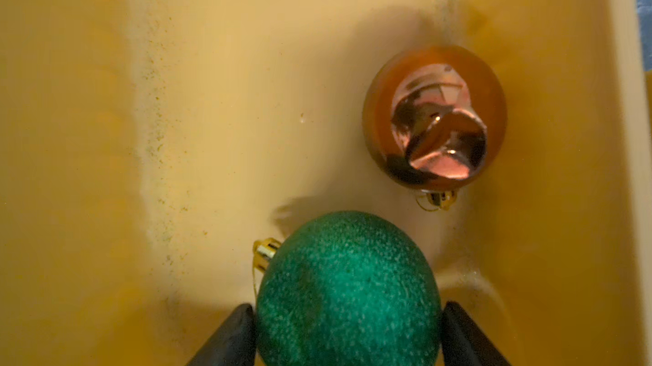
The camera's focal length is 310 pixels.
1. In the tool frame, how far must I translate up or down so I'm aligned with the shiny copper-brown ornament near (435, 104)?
Go 6.0 cm up.
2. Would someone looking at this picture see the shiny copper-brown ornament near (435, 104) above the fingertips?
Yes.
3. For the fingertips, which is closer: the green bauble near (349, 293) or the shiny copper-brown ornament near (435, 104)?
Closer one's the green bauble.
